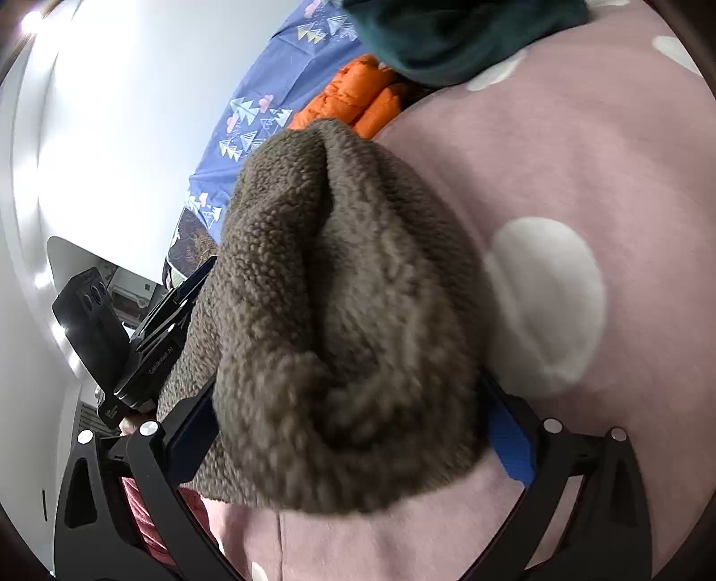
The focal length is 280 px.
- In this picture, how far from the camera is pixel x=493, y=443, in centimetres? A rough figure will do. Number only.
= 8
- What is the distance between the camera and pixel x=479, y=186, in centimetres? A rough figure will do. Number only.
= 14
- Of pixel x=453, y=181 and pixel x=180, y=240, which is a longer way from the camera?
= pixel x=180, y=240
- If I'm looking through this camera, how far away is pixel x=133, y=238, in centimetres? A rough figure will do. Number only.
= 145
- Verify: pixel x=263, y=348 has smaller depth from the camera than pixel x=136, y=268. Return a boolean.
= true
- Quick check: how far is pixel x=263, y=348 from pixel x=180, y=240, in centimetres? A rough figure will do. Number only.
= 160
